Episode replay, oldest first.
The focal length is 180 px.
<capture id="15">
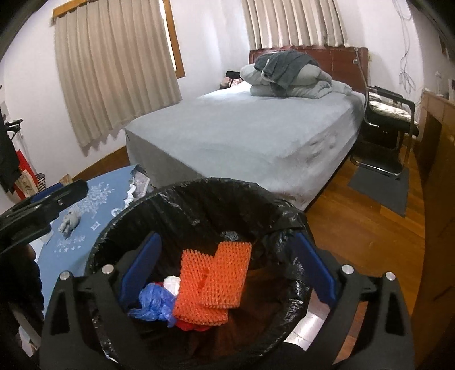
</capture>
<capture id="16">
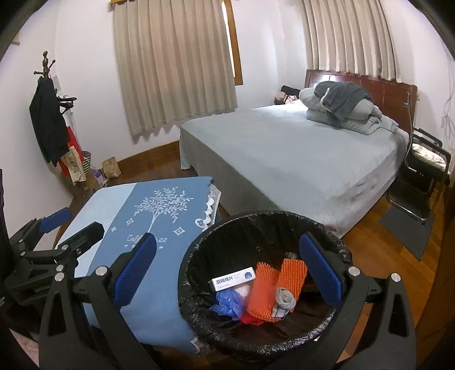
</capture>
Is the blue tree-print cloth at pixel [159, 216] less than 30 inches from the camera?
yes

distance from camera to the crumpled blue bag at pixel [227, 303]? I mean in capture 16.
~12.7 inches

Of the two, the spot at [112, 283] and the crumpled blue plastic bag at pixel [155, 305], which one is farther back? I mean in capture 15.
the crumpled blue plastic bag at pixel [155, 305]

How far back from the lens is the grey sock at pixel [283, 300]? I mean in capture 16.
~11.5 inches

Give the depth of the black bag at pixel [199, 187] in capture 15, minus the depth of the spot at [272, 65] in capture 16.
-79.8 inches

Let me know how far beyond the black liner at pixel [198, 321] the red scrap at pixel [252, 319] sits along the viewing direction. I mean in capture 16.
~3.9 inches

